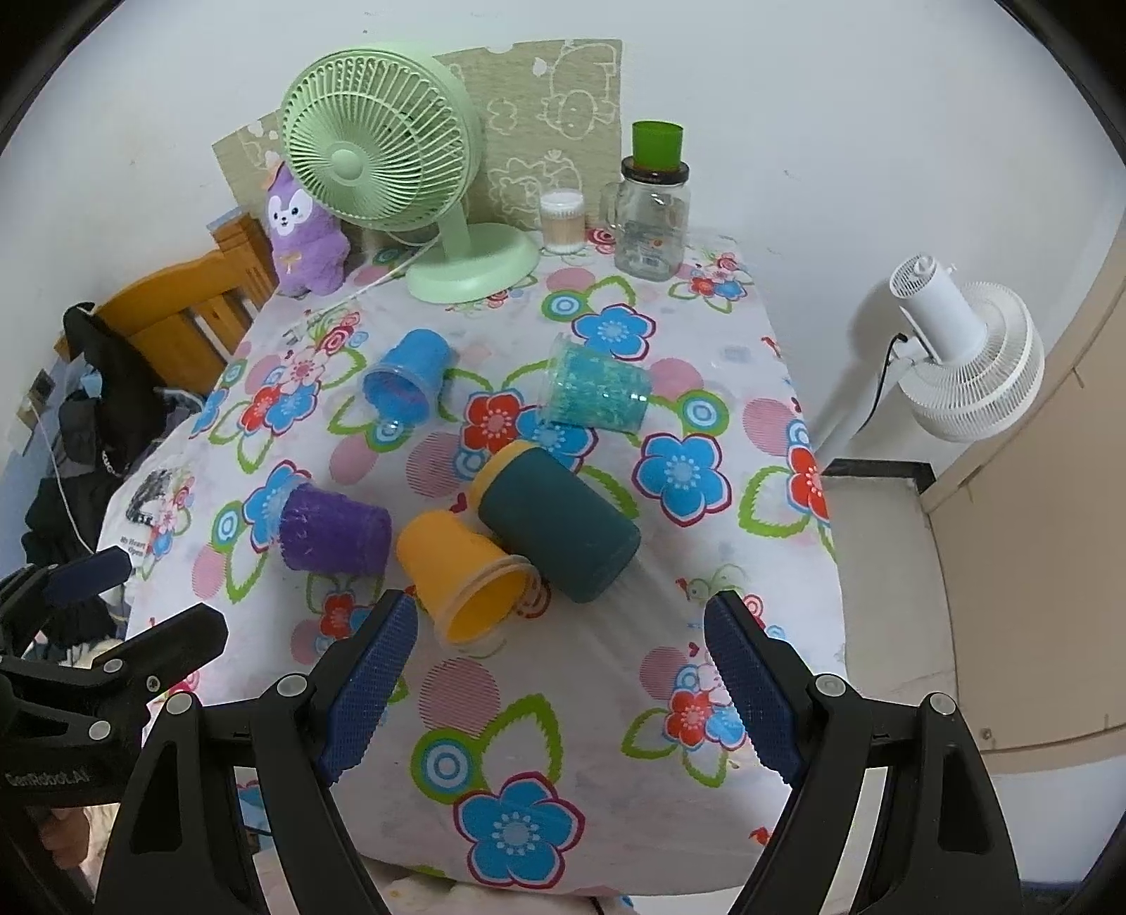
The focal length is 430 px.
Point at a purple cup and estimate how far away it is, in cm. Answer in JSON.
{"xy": [335, 530], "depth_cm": 27.3}
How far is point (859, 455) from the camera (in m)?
1.042
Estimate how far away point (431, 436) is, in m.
0.375
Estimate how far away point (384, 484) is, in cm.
35.4
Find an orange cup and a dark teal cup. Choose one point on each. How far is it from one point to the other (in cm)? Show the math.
Orange cup: at (469, 581), depth ≈ 23.8 cm
Dark teal cup: at (560, 525), depth ≈ 26.8 cm
Difference across the image ≈ 6.0 cm
Depth difference = 26.8 − 23.8 = 3.0 cm
Distance = √(difference across the image² + depth difference²) = √(6.0² + 3.0²) = 6.7 cm
